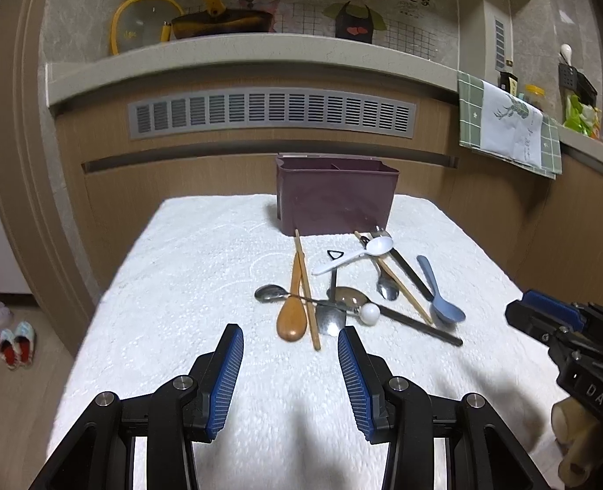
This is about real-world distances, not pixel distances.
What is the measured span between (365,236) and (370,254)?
6.8 centimetres

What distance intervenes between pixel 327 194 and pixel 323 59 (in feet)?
0.872

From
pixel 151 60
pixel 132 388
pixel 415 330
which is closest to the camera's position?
pixel 132 388

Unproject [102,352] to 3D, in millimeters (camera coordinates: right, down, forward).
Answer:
(-196, 104, 197)

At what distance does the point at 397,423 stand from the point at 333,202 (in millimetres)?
350

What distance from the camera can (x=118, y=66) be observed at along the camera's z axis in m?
0.332

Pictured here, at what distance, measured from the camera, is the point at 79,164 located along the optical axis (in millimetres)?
426

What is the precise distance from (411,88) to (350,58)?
0.156 metres

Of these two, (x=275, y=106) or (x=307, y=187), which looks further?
(x=275, y=106)

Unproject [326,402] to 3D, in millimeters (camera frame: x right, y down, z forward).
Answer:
(21, 124, 188)

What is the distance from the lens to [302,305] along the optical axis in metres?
0.276

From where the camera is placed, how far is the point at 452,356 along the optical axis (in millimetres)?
226

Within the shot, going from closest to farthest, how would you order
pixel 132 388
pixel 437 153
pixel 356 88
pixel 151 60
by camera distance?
pixel 132 388, pixel 151 60, pixel 356 88, pixel 437 153

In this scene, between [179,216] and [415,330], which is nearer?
[415,330]

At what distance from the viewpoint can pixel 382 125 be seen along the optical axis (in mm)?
509

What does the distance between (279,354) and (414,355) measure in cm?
13.1

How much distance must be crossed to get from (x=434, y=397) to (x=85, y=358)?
28.8cm

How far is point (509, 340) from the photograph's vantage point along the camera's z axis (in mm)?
238

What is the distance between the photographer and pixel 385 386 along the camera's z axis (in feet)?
0.245

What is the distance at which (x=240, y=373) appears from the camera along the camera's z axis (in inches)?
8.13

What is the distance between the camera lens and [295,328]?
248 mm

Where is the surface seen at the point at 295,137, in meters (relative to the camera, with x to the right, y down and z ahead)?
(-0.010, -0.211, 0.499)

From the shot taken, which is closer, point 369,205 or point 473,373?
point 473,373
